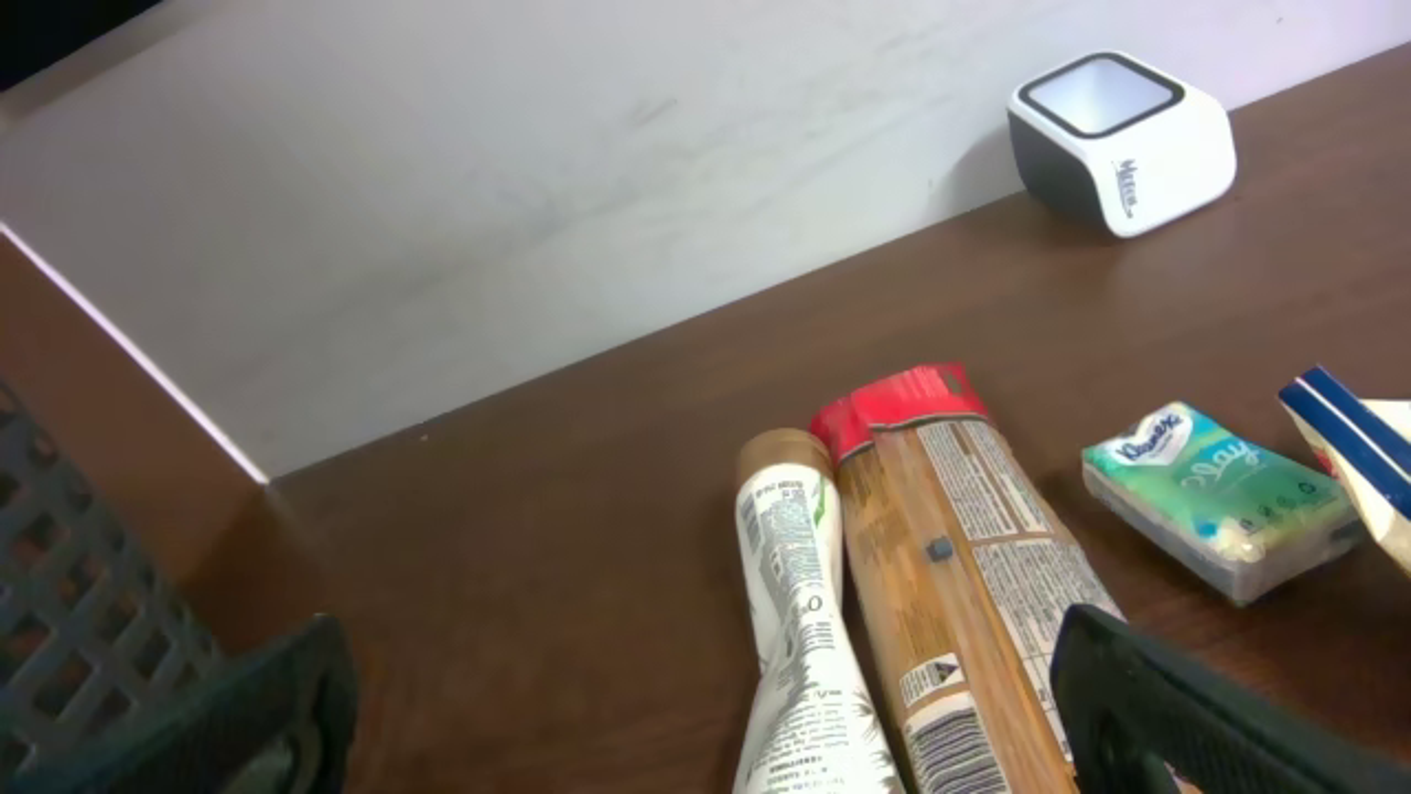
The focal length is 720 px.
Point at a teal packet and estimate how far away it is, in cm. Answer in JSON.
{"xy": [1251, 517], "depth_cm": 23.8}
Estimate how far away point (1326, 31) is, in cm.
52.3
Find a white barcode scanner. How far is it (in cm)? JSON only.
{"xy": [1118, 133], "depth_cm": 44.2}
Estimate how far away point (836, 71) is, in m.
0.54
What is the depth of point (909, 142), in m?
0.57
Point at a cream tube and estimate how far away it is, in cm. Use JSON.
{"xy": [816, 742], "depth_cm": 21.8}
